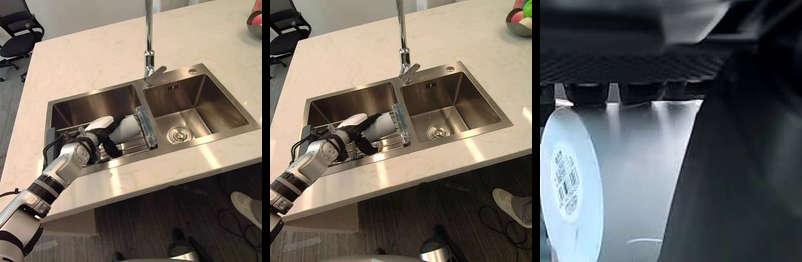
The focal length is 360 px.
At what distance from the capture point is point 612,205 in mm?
102

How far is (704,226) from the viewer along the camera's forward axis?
2.25 inches

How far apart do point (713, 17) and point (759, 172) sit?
0.074 feet

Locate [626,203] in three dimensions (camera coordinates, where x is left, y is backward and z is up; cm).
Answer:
(1.3, -10.3, -2.1)

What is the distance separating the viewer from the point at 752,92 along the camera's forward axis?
5.2 centimetres

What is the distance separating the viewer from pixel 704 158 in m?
0.057

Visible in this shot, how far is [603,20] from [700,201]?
3.1cm

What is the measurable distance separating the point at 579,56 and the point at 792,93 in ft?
0.108

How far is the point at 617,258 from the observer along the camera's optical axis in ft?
0.355

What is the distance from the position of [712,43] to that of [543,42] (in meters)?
0.026

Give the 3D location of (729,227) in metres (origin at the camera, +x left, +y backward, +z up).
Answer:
(-0.009, -0.054, -0.014)

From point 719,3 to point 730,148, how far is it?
0.063 ft

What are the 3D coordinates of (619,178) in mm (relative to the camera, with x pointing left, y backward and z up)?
(14, -103, -14)

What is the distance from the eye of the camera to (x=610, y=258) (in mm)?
107

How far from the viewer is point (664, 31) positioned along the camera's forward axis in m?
0.055

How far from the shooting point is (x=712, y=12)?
0.178 ft

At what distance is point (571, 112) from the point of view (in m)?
0.113
